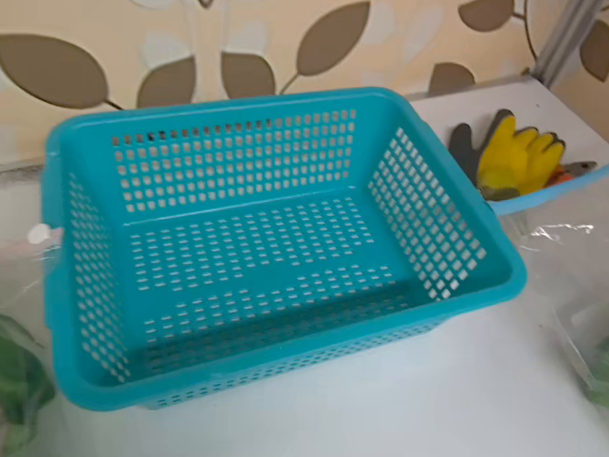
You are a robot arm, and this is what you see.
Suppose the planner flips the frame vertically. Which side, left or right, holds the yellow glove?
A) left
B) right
B
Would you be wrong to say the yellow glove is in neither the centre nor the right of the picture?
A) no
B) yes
B
